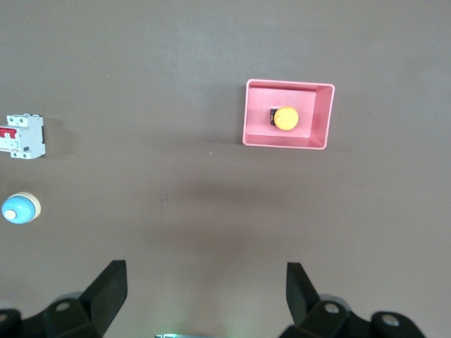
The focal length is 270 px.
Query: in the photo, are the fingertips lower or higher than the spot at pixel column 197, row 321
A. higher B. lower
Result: A
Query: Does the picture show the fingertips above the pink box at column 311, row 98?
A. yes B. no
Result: B
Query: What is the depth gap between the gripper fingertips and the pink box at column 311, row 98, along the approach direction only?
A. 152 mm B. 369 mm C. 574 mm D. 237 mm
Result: B
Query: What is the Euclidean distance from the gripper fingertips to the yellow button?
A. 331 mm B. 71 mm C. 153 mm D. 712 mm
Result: A
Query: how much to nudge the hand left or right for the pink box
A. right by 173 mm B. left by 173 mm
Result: A
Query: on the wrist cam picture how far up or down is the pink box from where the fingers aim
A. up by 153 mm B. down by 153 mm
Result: A
